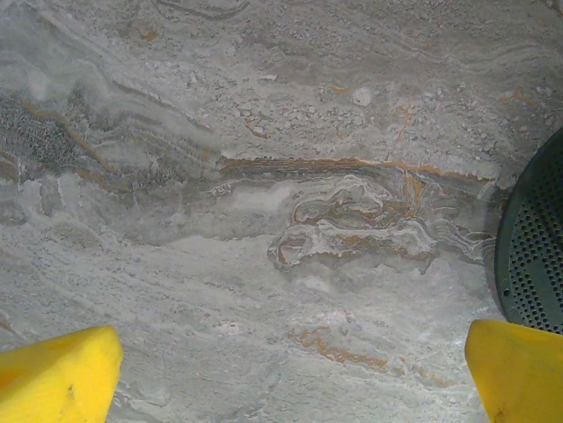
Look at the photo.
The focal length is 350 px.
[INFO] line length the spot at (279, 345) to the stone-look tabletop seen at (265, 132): 0.136 metres
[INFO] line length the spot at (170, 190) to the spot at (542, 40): 0.229 metres
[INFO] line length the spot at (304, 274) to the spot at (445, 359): 0.118 metres
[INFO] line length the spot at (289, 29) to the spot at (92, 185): 0.142 metres
